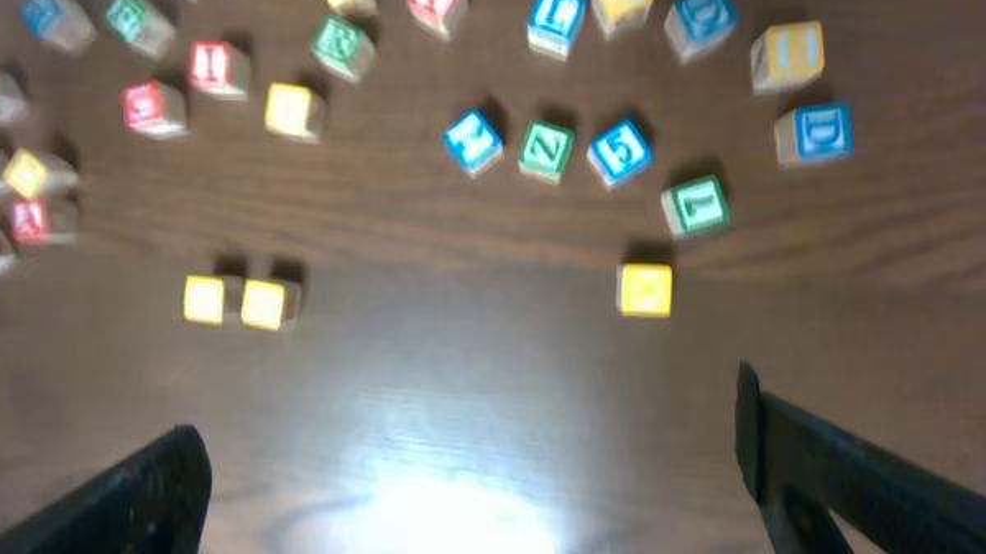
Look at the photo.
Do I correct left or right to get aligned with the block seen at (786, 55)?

Right!

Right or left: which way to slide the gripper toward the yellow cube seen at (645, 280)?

My answer: right.

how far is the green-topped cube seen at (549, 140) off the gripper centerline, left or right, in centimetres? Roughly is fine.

Approximately 6 centimetres to the right.

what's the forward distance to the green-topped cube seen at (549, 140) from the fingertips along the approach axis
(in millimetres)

Around 281 millimetres forward.

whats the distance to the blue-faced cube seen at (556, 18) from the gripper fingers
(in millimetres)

About 326 millimetres.

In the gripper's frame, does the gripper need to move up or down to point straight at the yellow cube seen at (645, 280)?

You'd move down.

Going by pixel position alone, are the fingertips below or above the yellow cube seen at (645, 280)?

The fingertips appear below the yellow cube seen at (645, 280) in the camera image.

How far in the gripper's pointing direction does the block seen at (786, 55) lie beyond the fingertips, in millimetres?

Close to 281 millimetres.

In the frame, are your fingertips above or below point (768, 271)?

The fingertips appear below point (768, 271) in the frame.

